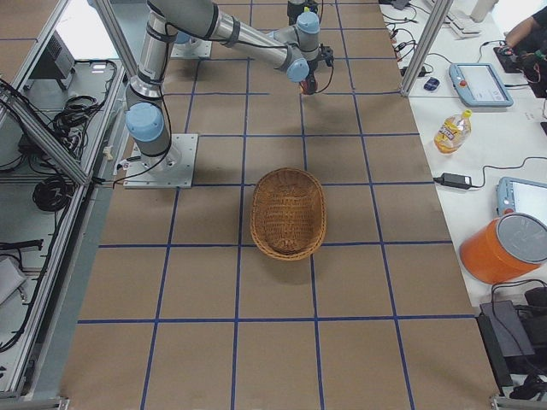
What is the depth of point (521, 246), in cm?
91.2
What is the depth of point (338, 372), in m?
0.875
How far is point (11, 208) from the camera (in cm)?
187.1
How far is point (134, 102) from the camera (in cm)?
107.7
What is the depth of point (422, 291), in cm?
97.8
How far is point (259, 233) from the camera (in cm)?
101.9
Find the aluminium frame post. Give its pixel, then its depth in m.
(420, 62), 1.262 m
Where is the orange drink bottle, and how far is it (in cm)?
(455, 130), 125.2 cm
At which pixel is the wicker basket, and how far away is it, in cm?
(289, 215), 109.2 cm
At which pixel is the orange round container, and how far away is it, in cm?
(508, 248), 91.4 cm
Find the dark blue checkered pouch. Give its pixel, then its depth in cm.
(432, 84), 152.0 cm
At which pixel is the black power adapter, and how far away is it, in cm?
(461, 181), 124.7 cm
